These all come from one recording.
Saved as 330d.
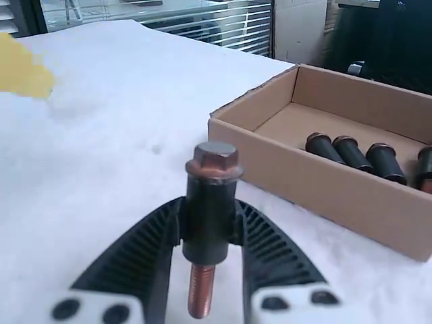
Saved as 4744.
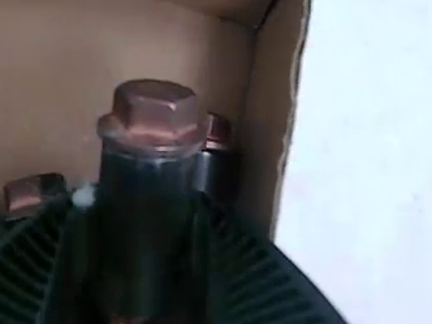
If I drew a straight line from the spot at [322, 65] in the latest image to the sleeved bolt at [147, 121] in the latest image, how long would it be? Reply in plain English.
Looks like 3.1 in.

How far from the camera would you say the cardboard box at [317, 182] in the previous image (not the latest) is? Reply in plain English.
Estimated at 7.1 in.

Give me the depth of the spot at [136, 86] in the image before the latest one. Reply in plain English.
14.5 in from the camera.

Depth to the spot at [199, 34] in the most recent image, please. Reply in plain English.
Maybe 6.5 in.

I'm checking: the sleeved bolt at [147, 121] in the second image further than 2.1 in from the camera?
yep

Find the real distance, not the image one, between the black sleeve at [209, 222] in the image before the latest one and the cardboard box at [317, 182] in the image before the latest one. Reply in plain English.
About 3.7 in apart.

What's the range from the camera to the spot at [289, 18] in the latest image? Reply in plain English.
5.4 in, roughly.

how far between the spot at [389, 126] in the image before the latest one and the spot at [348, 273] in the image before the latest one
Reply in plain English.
~6.8 in

